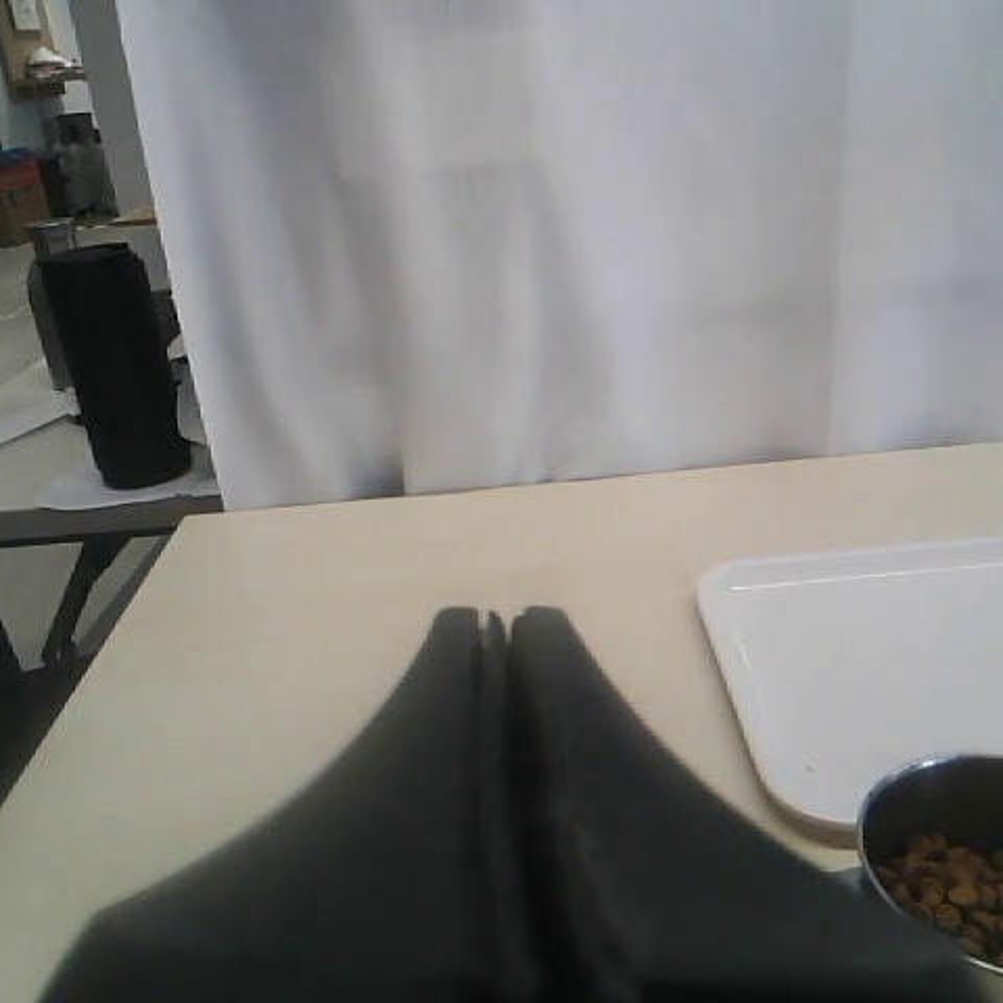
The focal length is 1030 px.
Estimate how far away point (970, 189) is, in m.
0.669
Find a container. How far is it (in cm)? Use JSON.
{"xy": [989, 803], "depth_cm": 35.5}
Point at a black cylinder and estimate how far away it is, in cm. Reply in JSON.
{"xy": [97, 287], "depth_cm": 81.5}
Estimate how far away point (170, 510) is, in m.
0.841
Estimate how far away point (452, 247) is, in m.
0.686
